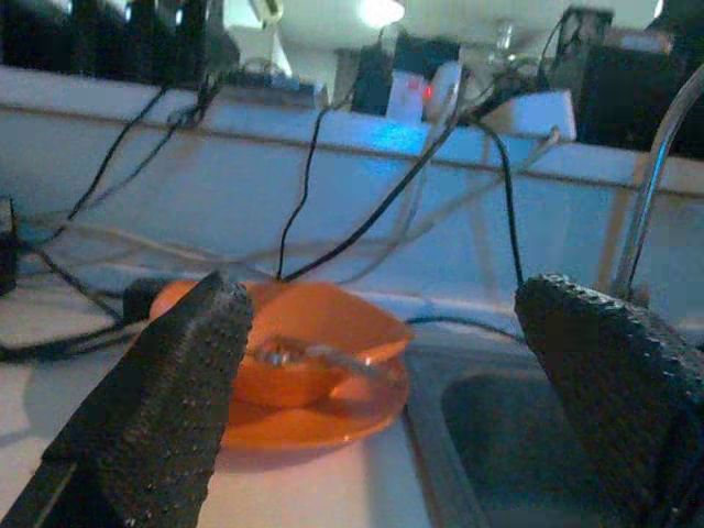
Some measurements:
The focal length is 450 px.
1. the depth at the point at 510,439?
17.5 inches.
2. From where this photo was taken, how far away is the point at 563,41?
26.9 inches.
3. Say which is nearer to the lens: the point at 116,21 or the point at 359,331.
The point at 359,331.
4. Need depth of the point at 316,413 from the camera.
12.1 inches.
